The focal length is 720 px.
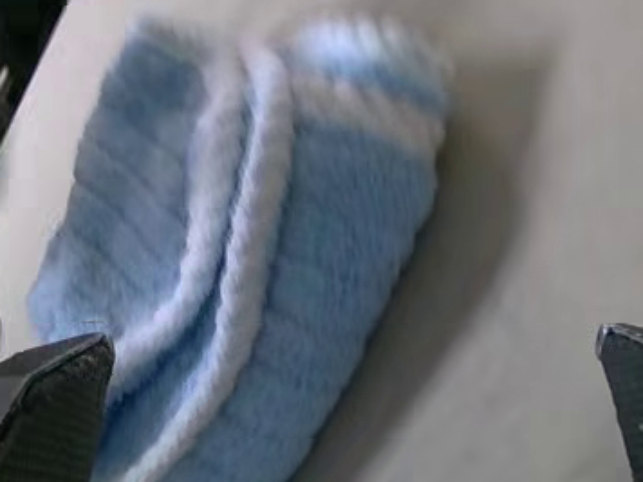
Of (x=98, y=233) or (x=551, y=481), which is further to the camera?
(x=98, y=233)

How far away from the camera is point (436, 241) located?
0.149 m

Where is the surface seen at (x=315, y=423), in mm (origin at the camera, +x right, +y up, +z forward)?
(-1, -37, 141)

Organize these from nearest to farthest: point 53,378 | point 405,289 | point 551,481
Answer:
point 53,378 < point 551,481 < point 405,289

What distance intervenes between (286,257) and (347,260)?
0.038ft

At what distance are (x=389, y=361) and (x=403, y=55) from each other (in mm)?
61

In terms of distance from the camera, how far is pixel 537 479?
0.358 ft

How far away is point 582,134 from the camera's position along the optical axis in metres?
0.132

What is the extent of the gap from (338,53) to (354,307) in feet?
0.169

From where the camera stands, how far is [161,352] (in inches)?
5.68

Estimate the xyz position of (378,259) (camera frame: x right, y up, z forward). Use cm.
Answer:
(1.1, -0.4, 13.8)

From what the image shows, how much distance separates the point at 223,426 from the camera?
13.6cm

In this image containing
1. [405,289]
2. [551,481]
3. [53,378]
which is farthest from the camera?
[405,289]

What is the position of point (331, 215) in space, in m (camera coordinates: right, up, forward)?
(0.002, 0.005, 0.136)

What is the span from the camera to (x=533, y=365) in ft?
0.390

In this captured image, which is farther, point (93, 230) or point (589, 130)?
point (93, 230)

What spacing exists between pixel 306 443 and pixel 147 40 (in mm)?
108

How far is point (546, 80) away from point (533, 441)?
71 mm

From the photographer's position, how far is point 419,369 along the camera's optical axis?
0.139 meters

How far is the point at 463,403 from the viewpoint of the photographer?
5.01 inches

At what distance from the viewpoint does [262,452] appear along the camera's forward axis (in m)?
0.137

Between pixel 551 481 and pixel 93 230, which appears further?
pixel 93 230

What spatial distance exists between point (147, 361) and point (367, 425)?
0.047m
